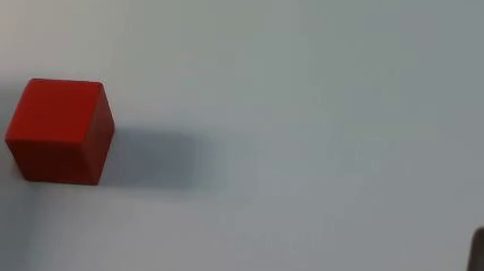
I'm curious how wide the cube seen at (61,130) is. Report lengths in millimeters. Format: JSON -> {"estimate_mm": 71}
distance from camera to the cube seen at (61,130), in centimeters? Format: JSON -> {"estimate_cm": 42.8}
